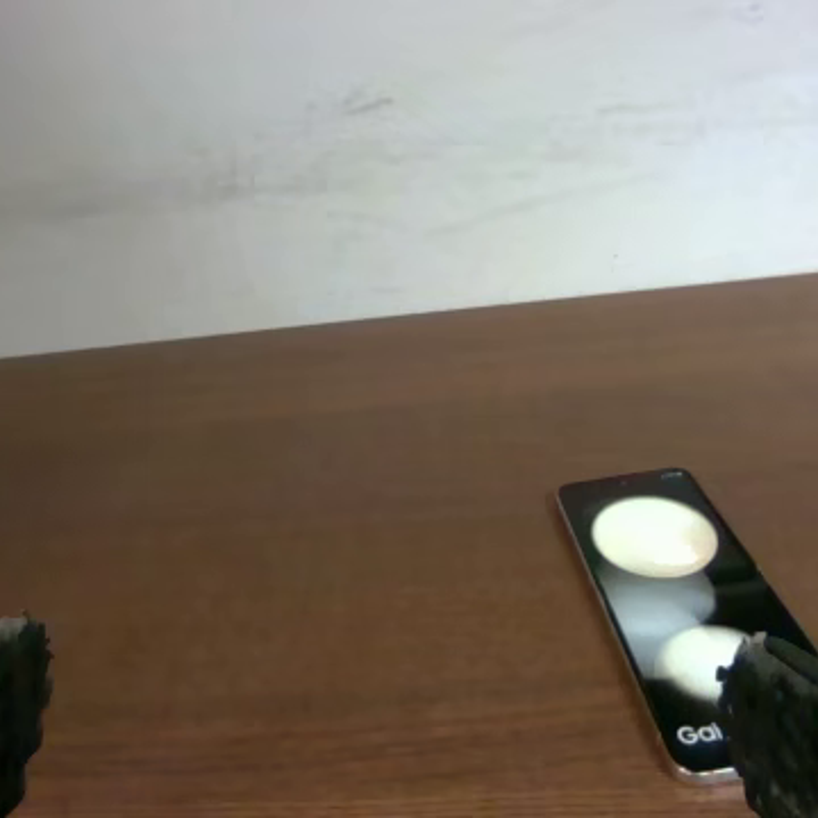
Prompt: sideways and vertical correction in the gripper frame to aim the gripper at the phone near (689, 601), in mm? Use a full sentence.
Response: The alignment correction needed for the phone near (689, 601) in the end effector's frame is 122 mm right and 136 mm down.

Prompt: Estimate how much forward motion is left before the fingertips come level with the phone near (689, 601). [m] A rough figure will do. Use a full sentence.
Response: The phone near (689, 601) lies ahead of the gripper tips, along the gripper axis, by 0.17 m.

